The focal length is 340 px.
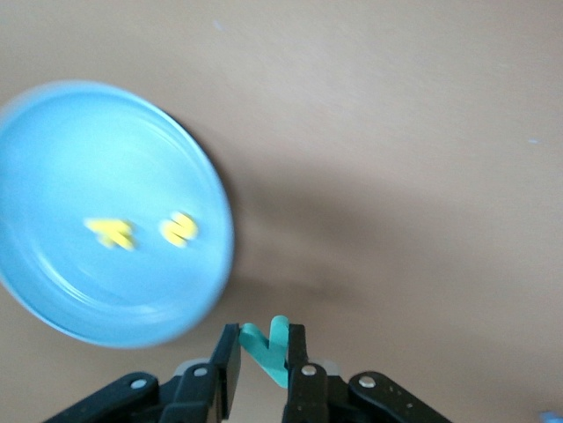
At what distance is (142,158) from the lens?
0.822ft

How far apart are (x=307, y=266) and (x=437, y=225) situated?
10.2 cm

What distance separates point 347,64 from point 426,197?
0.109m

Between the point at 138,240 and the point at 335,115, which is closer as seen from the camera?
the point at 335,115

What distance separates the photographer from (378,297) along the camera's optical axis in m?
0.268

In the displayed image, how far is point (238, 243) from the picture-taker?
0.267 meters

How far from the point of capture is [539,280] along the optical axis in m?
0.253

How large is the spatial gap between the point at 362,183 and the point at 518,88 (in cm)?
11.9

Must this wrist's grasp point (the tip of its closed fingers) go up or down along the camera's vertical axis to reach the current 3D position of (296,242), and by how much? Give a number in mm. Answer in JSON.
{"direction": "up", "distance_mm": 41}

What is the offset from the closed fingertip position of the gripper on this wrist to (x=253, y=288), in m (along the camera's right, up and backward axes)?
(-0.014, 0.003, -0.111)

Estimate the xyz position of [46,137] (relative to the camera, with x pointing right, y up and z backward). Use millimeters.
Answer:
(-174, 57, -247)

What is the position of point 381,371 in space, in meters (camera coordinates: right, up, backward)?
(0.081, -0.130, -0.282)

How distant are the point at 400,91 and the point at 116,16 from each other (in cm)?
20.5

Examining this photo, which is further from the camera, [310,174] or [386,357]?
[386,357]

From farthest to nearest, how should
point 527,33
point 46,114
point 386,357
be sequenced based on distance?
1. point 386,357
2. point 46,114
3. point 527,33

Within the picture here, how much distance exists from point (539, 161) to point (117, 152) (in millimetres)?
301

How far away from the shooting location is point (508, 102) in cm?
22.8

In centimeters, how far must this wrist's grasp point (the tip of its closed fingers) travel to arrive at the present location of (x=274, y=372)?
1.4

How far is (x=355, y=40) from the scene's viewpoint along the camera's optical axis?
0.228m

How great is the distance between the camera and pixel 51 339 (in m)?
0.304

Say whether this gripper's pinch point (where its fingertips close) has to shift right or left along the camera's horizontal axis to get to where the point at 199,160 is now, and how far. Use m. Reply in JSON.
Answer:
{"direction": "left", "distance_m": 0.049}

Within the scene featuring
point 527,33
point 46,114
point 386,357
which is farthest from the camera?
point 386,357

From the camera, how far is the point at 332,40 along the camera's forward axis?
0.751ft

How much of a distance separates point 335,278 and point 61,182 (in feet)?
0.736

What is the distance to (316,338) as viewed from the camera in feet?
0.920

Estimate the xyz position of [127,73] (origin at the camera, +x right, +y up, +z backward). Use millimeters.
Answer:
(-114, 103, -246)

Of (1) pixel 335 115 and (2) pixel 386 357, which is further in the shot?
(2) pixel 386 357
